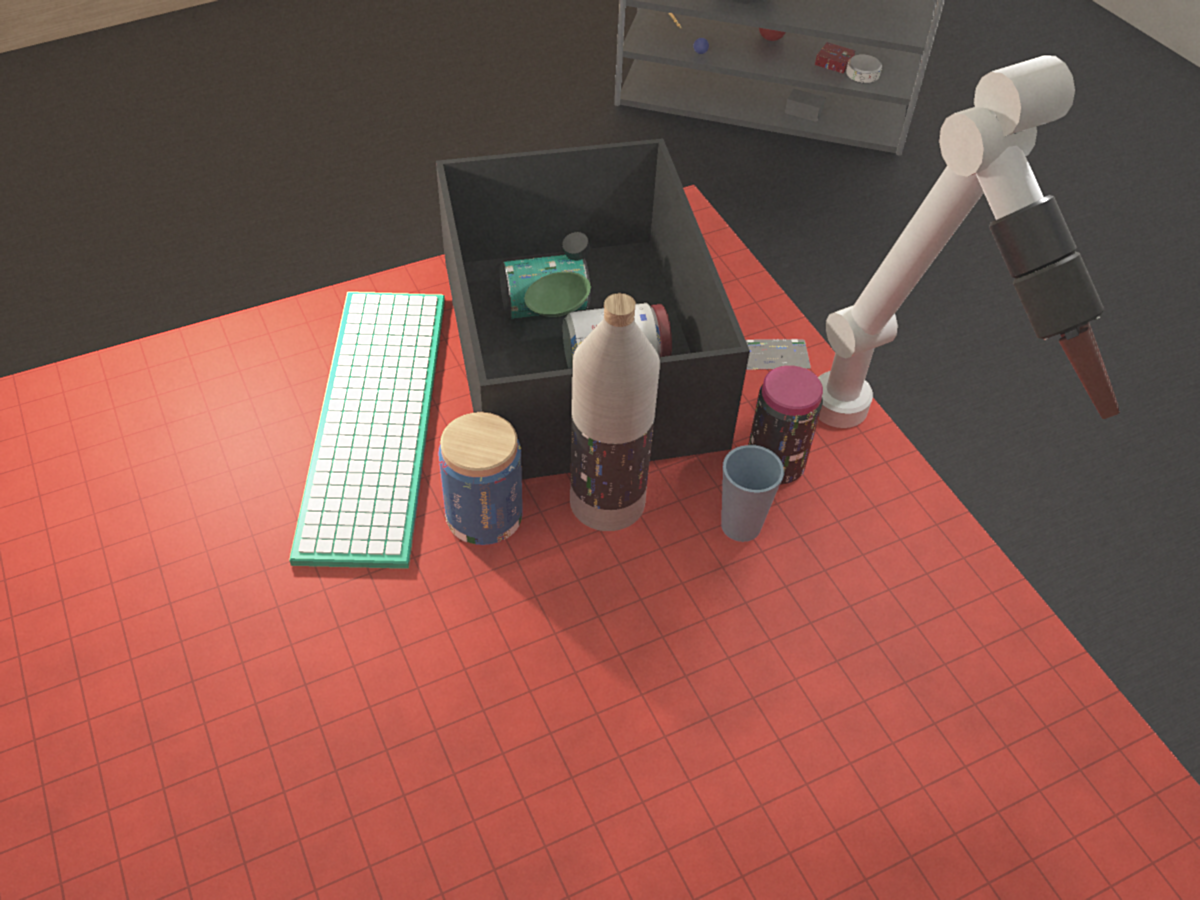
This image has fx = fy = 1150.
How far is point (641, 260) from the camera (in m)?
1.619
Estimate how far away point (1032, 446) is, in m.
2.382
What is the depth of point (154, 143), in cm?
294.0
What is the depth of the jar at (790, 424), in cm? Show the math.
Real size ≈ 6.9 cm
Endpoints: (754, 415), (814, 431)
Size in the image = √((814 - 754)² + (431 - 415)²) = 62 px
Depth = focal length · real size / size in the image = 1150 · 6.9 / 62 = 128.0 cm
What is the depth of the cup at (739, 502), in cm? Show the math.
Real size ≈ 10.9 cm
Endpoints: (726, 534), (762, 447)
Size in the image = √((762 - 726)² + (534 - 447)²) = 94 px
Depth = focal length · real size / size in the image = 1150 · 10.9 / 94 = 133.4 cm
